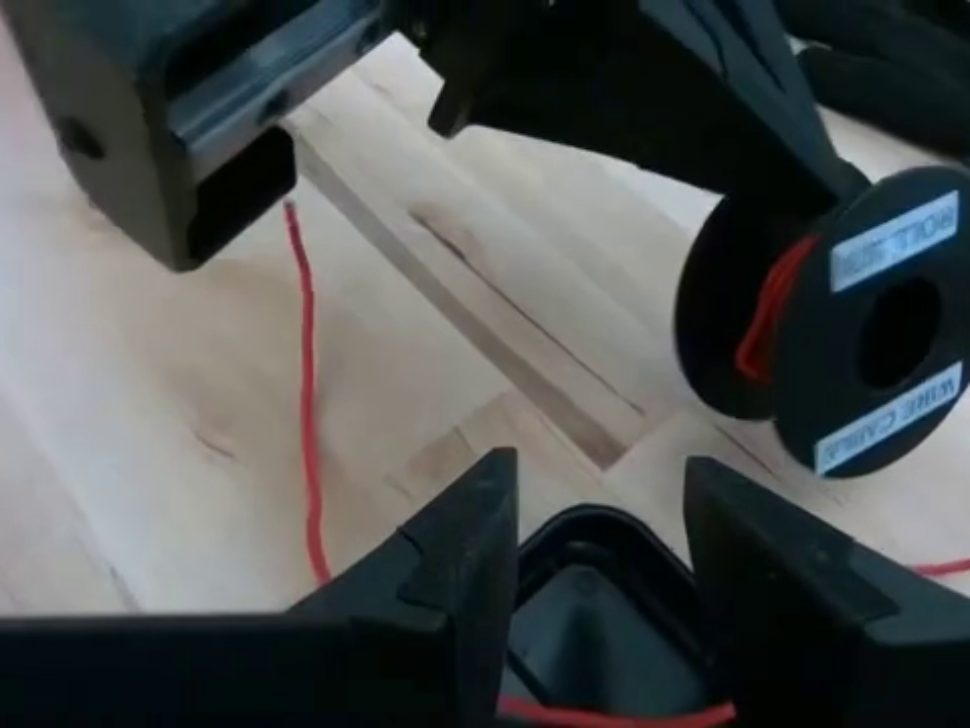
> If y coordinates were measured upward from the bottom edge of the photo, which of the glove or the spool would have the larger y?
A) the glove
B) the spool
A)
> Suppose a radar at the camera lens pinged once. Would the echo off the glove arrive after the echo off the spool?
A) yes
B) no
A)
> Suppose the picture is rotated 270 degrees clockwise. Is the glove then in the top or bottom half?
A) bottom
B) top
B)
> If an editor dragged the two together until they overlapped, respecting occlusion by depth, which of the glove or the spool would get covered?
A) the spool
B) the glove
B)
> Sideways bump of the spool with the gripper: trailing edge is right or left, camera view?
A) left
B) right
A)
